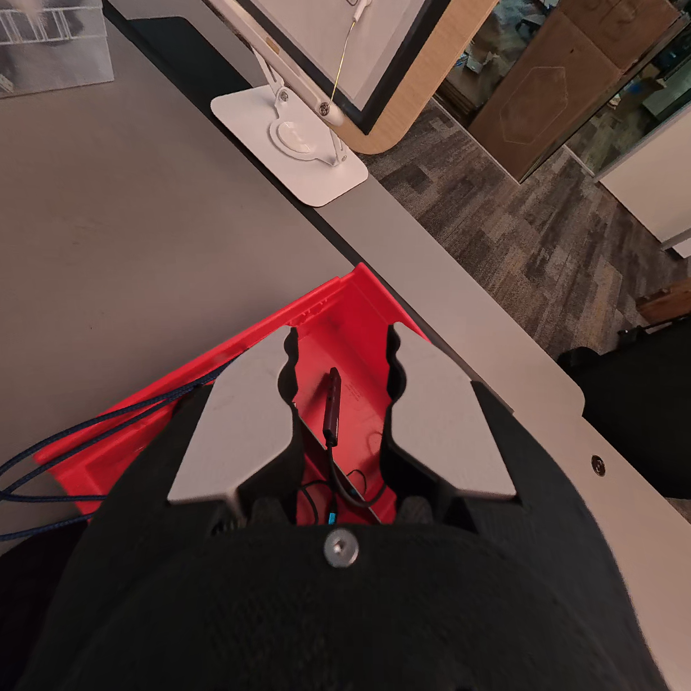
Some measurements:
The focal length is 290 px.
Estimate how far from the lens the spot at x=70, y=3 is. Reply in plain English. The depth of the spot at x=70, y=3 is 30.1 cm.
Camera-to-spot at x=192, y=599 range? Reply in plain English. The spot at x=192, y=599 is at a depth of 4.4 cm.
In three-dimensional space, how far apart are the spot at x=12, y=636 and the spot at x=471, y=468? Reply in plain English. The spot at x=12, y=636 and the spot at x=471, y=468 are 32.0 cm apart.
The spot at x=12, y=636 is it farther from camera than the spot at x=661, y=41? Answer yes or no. no
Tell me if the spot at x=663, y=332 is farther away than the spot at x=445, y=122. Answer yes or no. no
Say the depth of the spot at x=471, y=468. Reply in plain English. The camera is separated from the spot at x=471, y=468 by 6.8 cm.
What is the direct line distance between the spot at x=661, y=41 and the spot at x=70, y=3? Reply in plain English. The spot at x=661, y=41 and the spot at x=70, y=3 are 255.0 cm apart.
